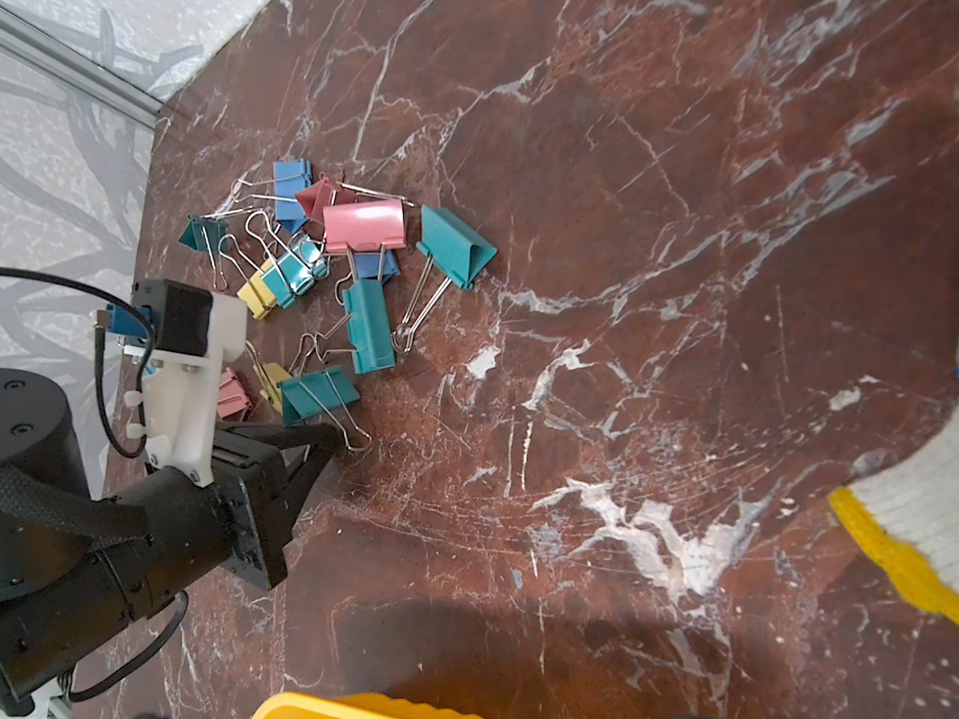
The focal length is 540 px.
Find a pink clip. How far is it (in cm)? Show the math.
Location: (363, 228)
Edges: (326, 229), (404, 224)
Size in the image = √((404 − 326)² + (229 − 224)²) = 78 px
Real size ≈ 5.0 cm
Depth = focal length × real size / size in the image = 540 × 5.0 / 78 = 34.6 cm
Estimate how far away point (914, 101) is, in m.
0.187
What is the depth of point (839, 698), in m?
0.179
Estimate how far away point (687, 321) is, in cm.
22.7
